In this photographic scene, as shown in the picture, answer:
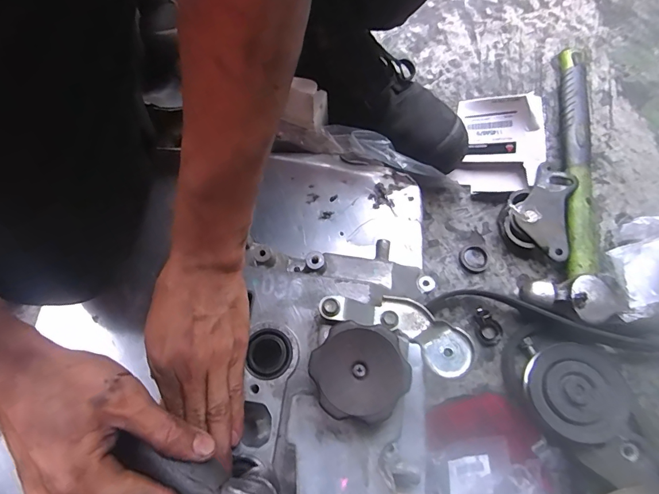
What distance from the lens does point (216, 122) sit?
276 millimetres

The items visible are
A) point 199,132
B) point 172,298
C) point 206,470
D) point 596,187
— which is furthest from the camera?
point 596,187

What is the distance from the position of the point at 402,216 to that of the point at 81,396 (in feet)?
1.111

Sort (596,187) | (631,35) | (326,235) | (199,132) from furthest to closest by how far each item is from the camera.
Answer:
(631,35)
(596,187)
(326,235)
(199,132)

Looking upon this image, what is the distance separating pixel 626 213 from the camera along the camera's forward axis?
0.513 m

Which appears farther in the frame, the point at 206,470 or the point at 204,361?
the point at 204,361

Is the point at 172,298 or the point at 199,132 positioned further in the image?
the point at 172,298

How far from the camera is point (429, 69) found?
580 mm

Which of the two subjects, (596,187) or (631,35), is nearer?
(596,187)

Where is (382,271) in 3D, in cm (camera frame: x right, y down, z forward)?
(5.0, 2.3, 39.9)

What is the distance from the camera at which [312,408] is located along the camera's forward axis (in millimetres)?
300

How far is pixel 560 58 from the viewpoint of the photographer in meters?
0.568

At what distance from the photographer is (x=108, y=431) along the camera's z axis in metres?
0.240

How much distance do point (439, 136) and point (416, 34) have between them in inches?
8.66

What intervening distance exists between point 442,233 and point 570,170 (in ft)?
0.539

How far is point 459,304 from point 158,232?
1.140 feet

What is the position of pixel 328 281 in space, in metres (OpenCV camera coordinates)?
(-0.001, 0.032, 0.381)

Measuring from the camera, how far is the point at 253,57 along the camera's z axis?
253 millimetres

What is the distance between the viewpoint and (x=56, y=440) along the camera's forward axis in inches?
8.81

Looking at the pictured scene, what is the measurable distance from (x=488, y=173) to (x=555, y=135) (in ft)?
0.344

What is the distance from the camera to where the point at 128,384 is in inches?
9.81

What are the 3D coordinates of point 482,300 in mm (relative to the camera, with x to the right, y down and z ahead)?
(170, 60, 471)

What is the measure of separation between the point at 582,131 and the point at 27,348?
59.3cm
